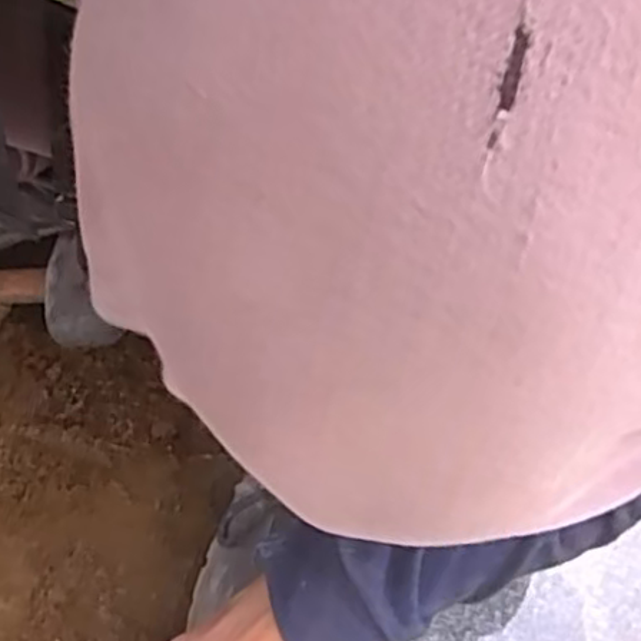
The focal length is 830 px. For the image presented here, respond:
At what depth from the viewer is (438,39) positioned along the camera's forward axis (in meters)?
0.109

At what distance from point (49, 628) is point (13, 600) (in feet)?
0.107

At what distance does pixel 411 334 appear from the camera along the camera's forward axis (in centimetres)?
11.6

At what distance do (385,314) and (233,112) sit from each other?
0.032m

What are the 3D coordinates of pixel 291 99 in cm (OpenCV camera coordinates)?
(-0.5, -2.6, 11.0)

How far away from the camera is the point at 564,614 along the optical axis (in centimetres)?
44.4

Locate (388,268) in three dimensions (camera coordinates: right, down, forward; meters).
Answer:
(0.008, -0.006, 0.113)

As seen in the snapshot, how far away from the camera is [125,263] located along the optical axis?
143 mm

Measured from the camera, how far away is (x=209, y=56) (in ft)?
0.361

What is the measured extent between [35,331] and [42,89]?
0.764 feet

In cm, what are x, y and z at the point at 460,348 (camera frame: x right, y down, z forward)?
(1.7, 0.4, 11.7)

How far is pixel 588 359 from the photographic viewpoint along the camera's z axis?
4.69 inches

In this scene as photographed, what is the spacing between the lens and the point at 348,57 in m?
0.108

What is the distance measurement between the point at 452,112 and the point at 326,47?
17 mm

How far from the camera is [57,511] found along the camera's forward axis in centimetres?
50.3

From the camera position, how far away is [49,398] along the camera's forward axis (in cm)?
53.9
